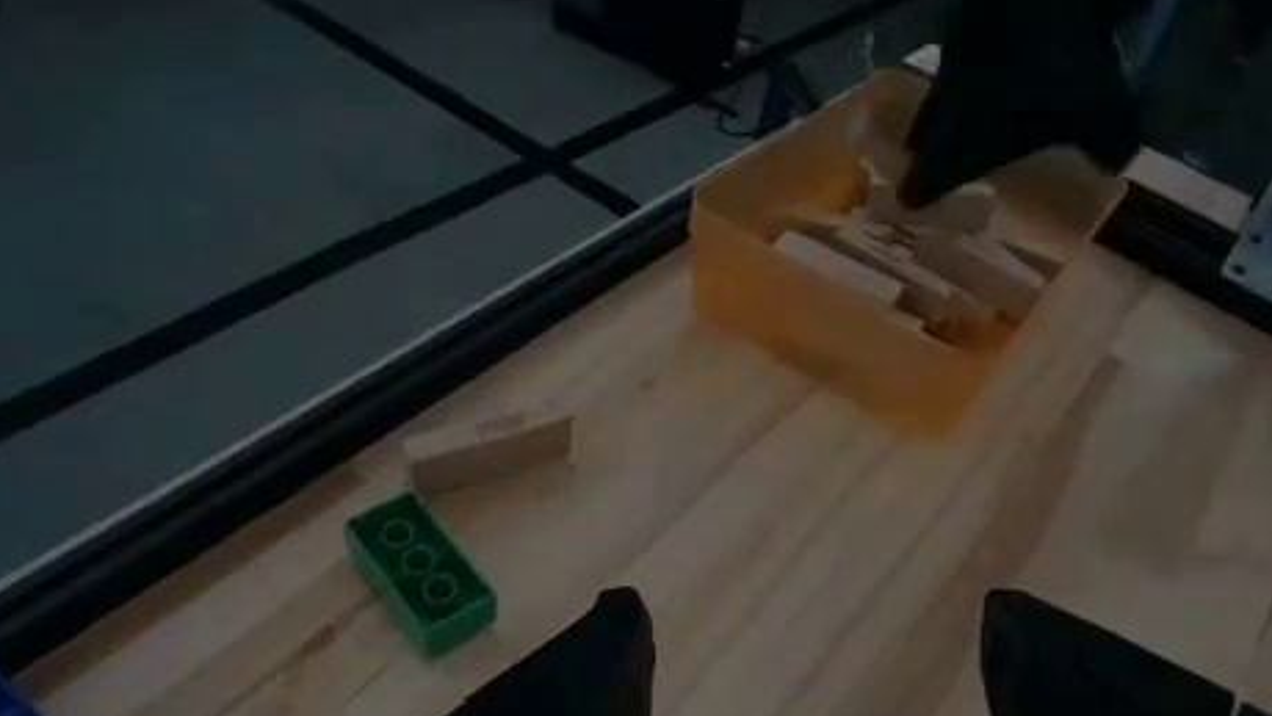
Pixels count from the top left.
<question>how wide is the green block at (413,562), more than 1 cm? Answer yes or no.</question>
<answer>yes</answer>
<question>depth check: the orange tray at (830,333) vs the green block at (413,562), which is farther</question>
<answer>the orange tray</answer>
